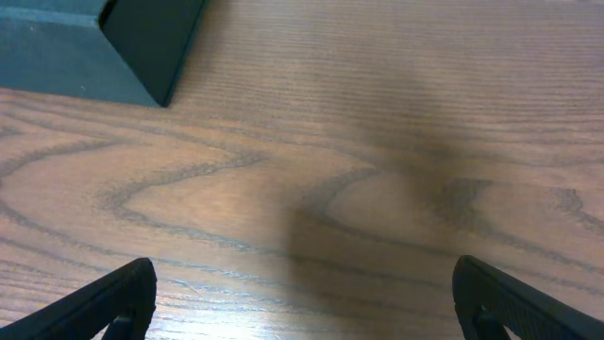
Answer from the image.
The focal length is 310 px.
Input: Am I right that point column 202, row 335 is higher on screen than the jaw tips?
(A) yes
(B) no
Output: B
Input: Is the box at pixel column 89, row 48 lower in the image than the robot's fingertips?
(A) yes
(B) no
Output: B
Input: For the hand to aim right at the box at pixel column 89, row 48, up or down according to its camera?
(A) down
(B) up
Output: B
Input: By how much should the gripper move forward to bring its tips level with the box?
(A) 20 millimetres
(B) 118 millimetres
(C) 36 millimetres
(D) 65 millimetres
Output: B
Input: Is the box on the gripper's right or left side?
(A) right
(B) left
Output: B
